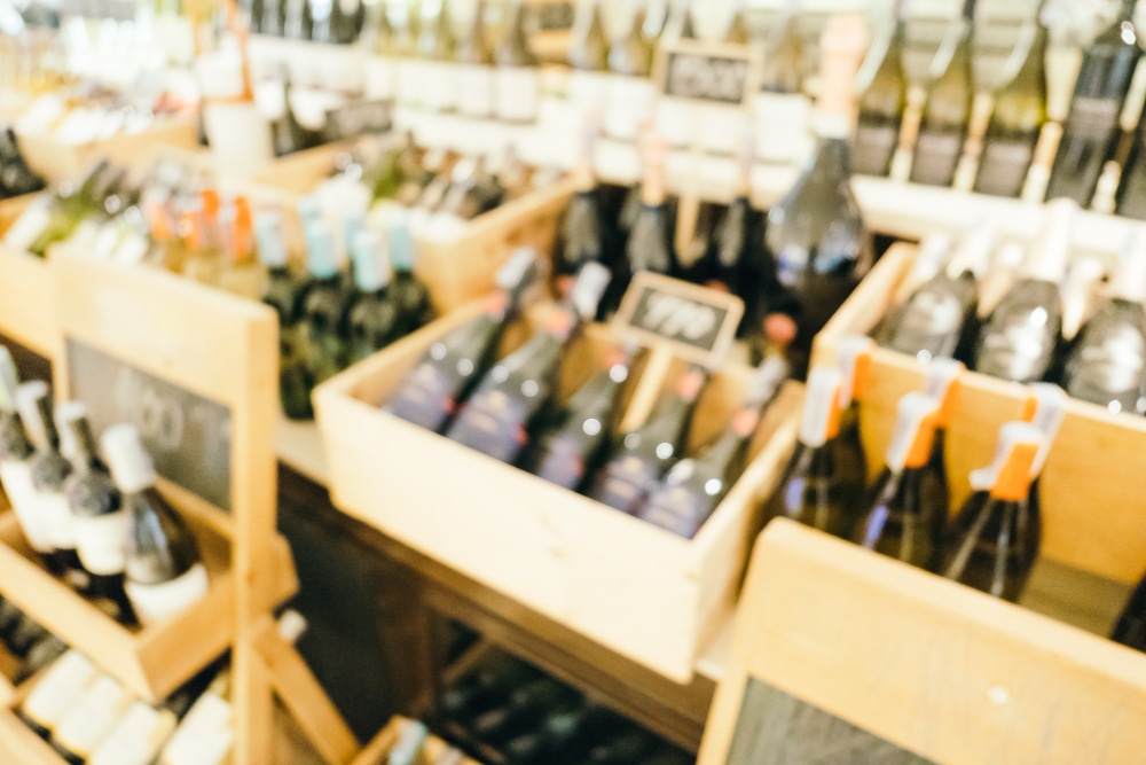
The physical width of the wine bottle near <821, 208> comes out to 100 millimetres.
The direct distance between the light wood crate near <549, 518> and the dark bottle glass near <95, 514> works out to 507 millimetres.
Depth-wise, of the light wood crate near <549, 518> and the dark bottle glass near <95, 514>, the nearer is the light wood crate.
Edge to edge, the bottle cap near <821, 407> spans 30 millimetres.
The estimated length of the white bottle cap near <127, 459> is 67 millimetres.
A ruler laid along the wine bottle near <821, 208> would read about 417 millimetres.
